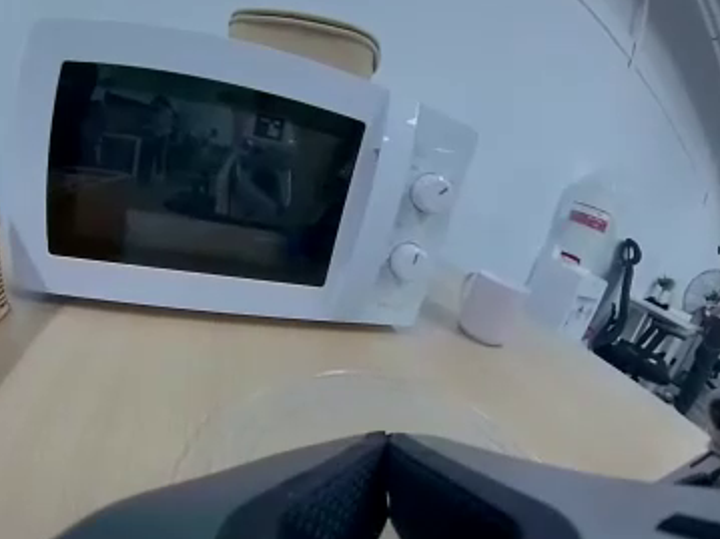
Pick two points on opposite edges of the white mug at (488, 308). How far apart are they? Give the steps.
Real size ≈ 8.1 cm
Opposite edges: (462, 298), (514, 319)
Size in the image = sqrt((514 - 462)^2 + (319 - 298)^2) = 56 px
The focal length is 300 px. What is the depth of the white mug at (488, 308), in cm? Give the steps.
Distance = focal length * real size / size in the image = 300 * 8.1 / 56 = 43.4 cm
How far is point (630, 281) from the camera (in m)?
1.806
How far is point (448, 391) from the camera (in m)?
0.295
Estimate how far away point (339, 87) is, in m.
0.237
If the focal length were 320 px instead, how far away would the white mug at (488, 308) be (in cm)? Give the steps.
Distance = focal length * real size / size in the image = 320 * 8.1 / 56 = 46.3 cm
